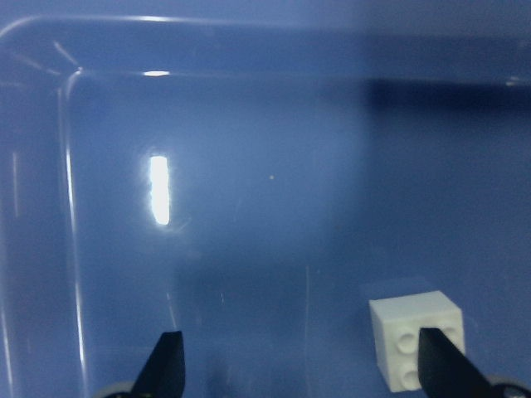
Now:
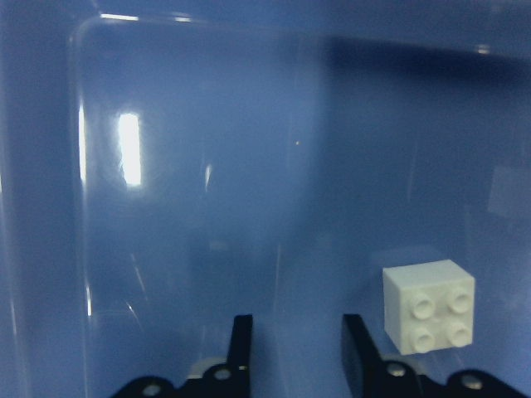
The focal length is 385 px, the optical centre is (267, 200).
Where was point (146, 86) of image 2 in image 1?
[129, 130]
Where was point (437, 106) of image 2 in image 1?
[413, 136]
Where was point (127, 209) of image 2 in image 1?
[115, 245]
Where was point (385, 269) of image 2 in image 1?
[371, 302]
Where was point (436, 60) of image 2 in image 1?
[407, 91]
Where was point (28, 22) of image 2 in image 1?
[19, 80]
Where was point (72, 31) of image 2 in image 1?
[62, 85]
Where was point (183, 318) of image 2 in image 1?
hidden
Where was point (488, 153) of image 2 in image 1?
[471, 181]
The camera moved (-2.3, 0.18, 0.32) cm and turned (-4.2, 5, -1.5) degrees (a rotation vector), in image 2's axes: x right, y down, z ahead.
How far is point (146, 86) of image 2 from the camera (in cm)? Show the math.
Match in image 1: (129, 130)
Lens distortion: small
With the camera's turn undone = (129, 130) rotated by (4.2, -5, 1.5) degrees = (89, 93)
Disparity in x = 89 - 146 = -57 px
Pixels from centre = 89 - 267 = -178 px
Depth = (focal length × move right - pixels from centre × move ahead) / disparity = (385 × (-2.3) - (-178) × 0.32) / (-57) = (-885.5 - (-56.96)) / (-57) = -828.54 / (-57) = 14.5 cm
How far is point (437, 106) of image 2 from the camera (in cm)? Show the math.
Match in image 1: (413, 136)
Lens distortion: small
With the camera's turn undone = (413, 136) rotated by (4.2, -5, 1.5) degrees = (379, 112)
Disparity in x = 379 - 437 = -58 px
Pixels from centre = 379 - 267 = 112 px
Depth = (focal length × move right - pixels from centre × move ahead) / disparity = (385 × (-2.3) - 112 × 0.32) / (-58) = (-885.5 - 35.84) / (-58) = -921.34 / (-58) = 15.9 cm
